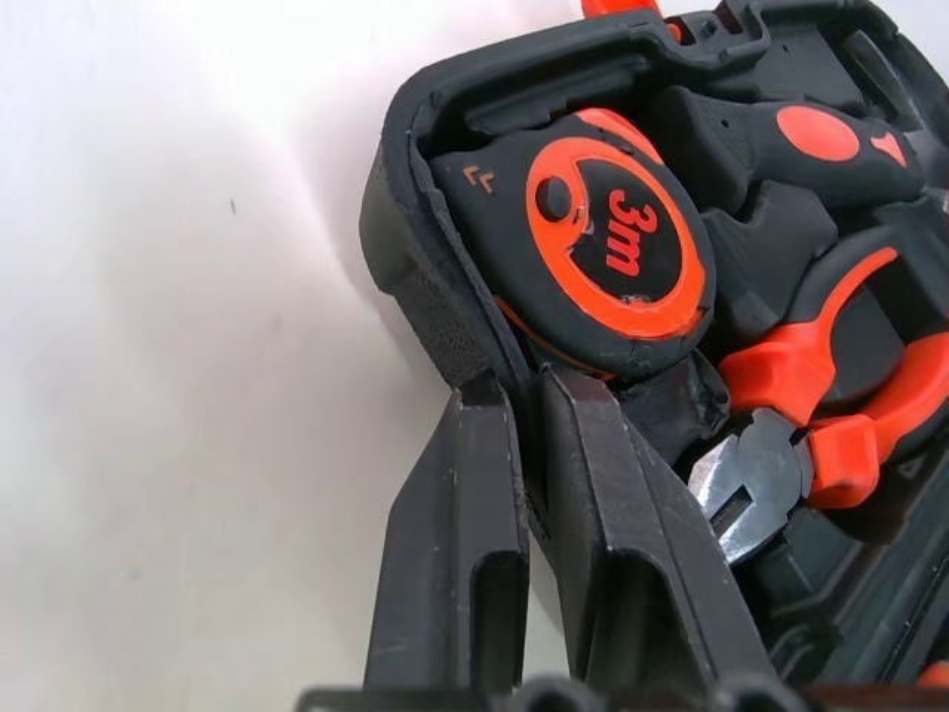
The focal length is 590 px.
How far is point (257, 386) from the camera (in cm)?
11.0
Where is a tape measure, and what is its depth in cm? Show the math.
Position in the image: (584, 236)
Opposite edges: (532, 130), (653, 372)
Size in pixels = sqrt((653 - 532)**2 + (372 - 130)**2) = 271 px
Physical size ~ 5.1 cm
Depth = focal length * physical size / size in pixels = 590 * 5.1 / 271 = 11.1 cm
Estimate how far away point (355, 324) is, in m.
0.121
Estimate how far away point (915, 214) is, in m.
0.161
